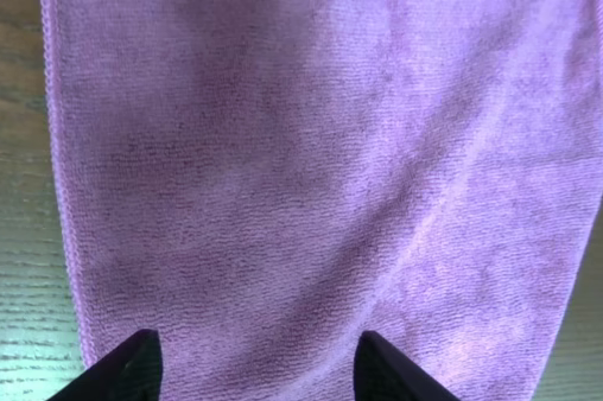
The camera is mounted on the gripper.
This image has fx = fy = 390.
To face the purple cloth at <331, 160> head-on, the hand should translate 3.6 cm right and 1.6 cm up.
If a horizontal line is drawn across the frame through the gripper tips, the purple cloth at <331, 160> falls above it.
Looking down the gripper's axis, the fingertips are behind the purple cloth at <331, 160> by 10.1 cm.
